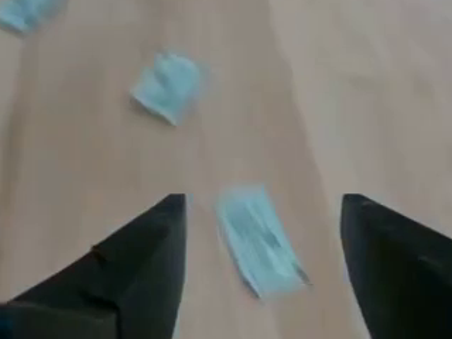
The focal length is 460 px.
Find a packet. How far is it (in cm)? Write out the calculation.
Pixel: (260, 240)
Edge pixels: (233, 189), (281, 293)
Size in pixels = √((281 − 233)² + (293 − 189)²) = 115 px
Physical size ≈ 6.5 cm
Depth = focal length × physical size ÷ size in pixels = 460 × 6.5 ÷ 115 = 26.0 cm
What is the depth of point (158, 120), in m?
0.297
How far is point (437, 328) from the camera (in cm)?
6.7
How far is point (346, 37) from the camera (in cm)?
38.9
